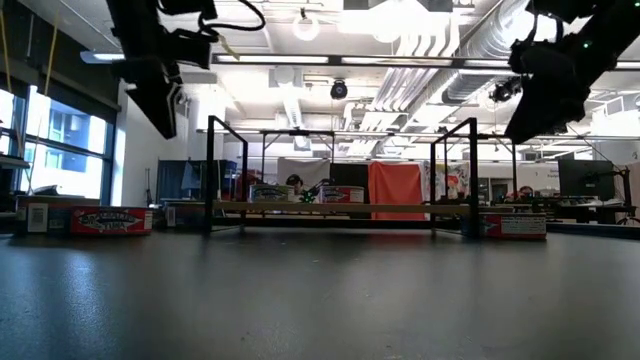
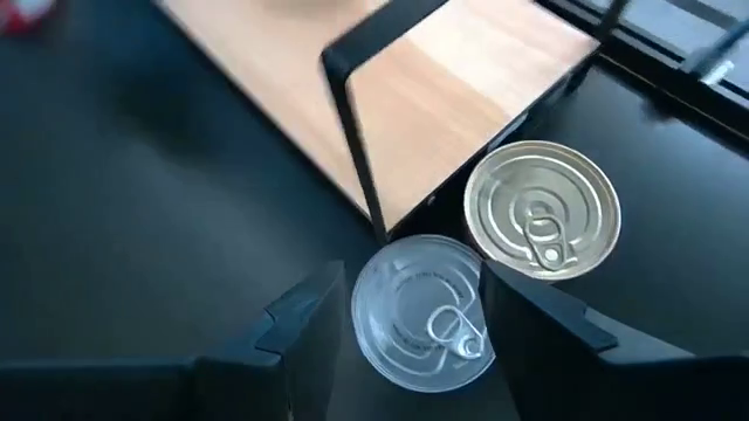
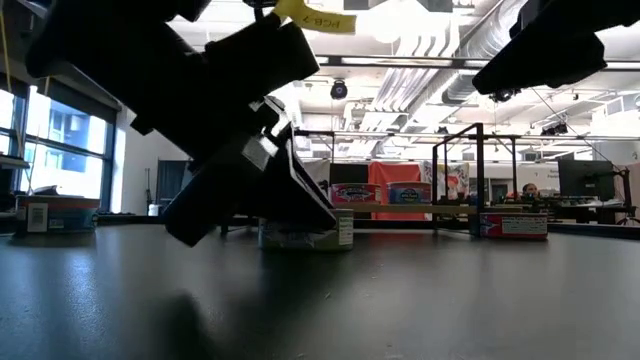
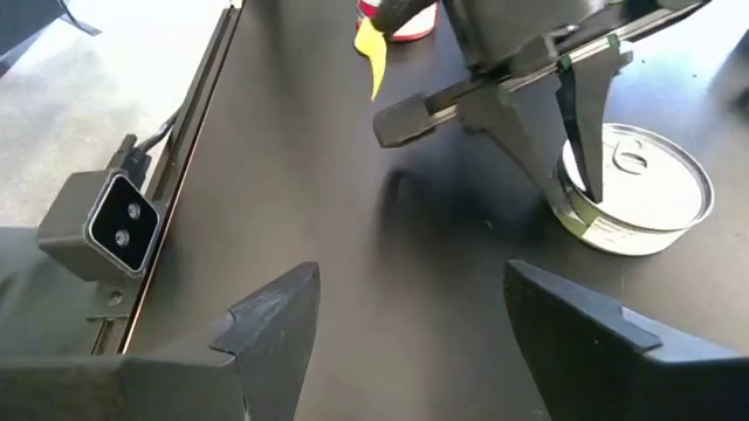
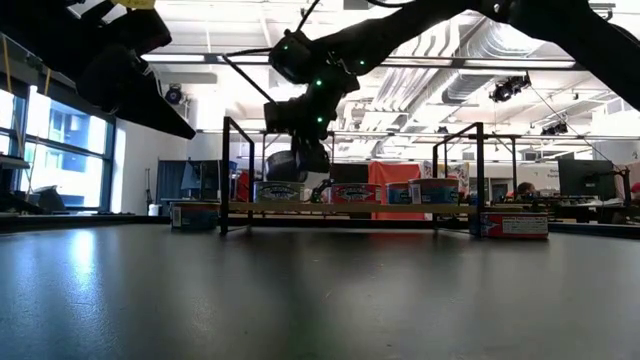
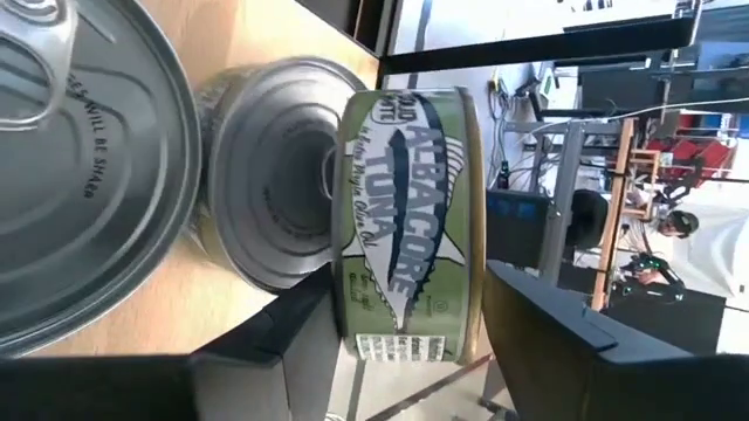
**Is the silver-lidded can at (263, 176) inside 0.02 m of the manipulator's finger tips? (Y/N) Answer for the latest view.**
N

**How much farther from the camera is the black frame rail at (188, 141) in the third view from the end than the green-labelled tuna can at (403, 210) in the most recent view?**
0.199 m

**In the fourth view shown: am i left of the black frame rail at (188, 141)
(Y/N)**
N

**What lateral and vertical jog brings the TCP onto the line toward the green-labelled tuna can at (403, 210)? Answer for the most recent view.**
0.005 m to the left, then 0.024 m up

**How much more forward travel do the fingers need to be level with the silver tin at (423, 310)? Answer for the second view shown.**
0.086 m

